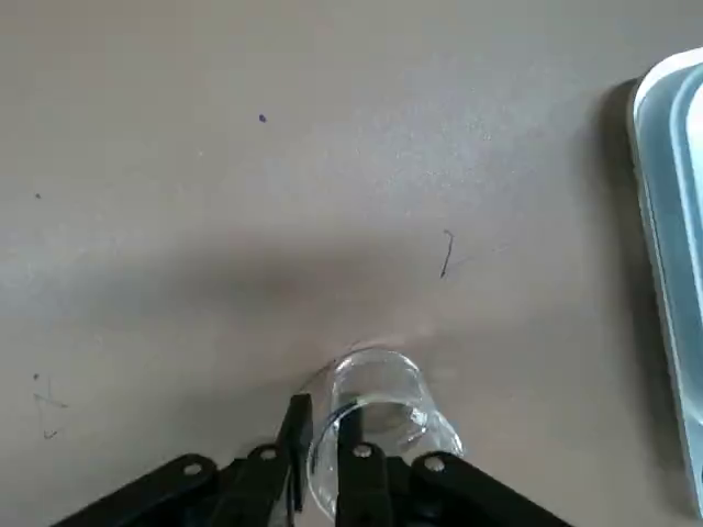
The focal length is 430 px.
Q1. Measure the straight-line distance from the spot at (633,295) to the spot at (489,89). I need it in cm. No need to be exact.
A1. 11

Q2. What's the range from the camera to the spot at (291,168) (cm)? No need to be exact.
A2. 18

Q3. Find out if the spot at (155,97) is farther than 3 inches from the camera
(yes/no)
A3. Yes

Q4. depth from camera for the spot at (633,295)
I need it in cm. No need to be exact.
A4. 19

